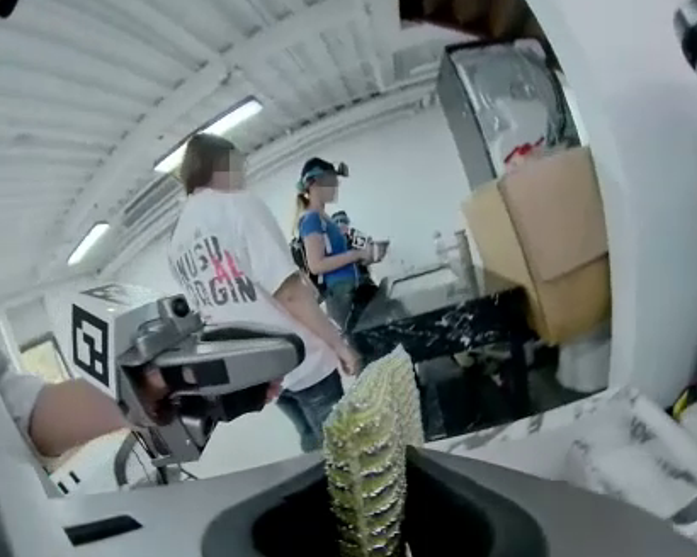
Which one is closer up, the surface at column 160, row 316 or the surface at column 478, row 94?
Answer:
the surface at column 160, row 316
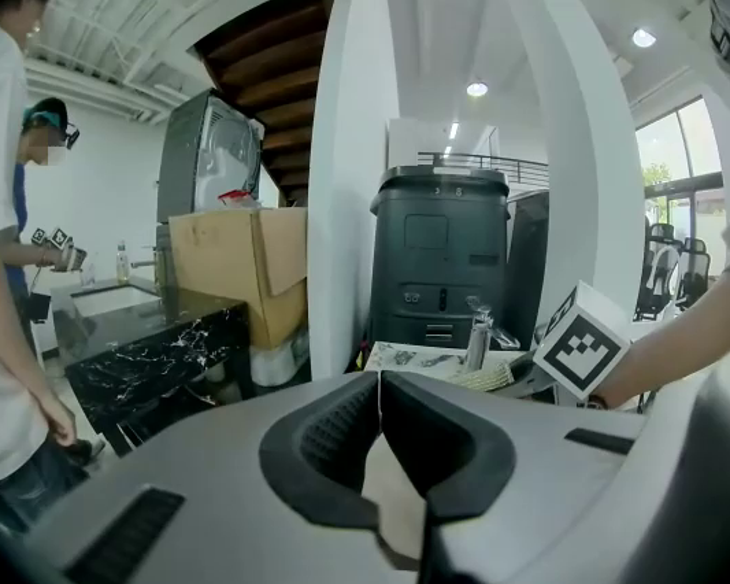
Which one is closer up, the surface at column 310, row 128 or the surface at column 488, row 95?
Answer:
the surface at column 310, row 128
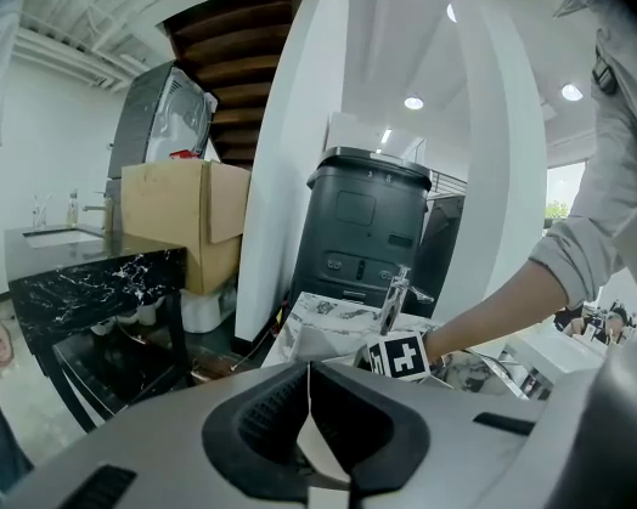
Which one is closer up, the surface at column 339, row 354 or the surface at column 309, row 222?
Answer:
the surface at column 339, row 354
